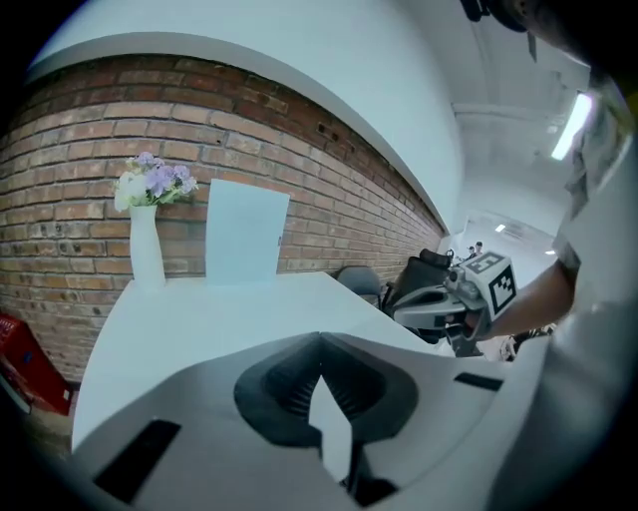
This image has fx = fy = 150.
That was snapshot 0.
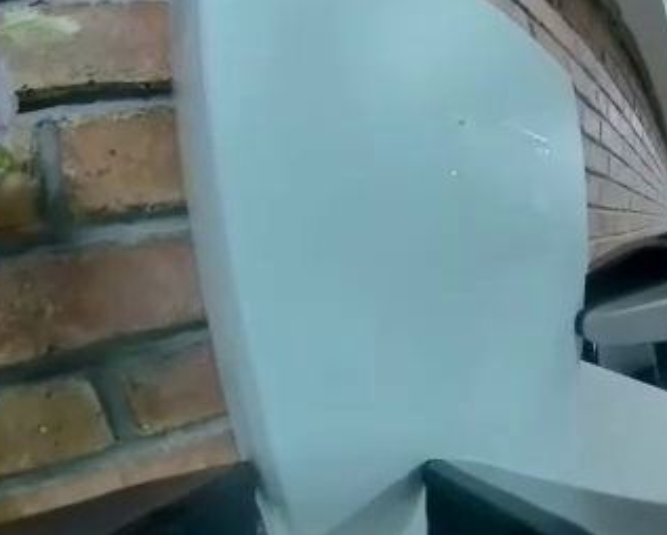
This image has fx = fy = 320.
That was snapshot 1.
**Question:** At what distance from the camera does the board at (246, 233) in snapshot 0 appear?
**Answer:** 444 millimetres

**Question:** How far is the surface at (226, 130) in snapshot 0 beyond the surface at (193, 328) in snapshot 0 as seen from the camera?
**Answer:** 78 millimetres

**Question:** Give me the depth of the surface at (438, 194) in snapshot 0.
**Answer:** 1218 millimetres

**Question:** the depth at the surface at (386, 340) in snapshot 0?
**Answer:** 397 millimetres

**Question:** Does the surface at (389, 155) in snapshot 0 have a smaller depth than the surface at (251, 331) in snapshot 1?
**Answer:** no

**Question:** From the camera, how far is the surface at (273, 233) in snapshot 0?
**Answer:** 499 millimetres

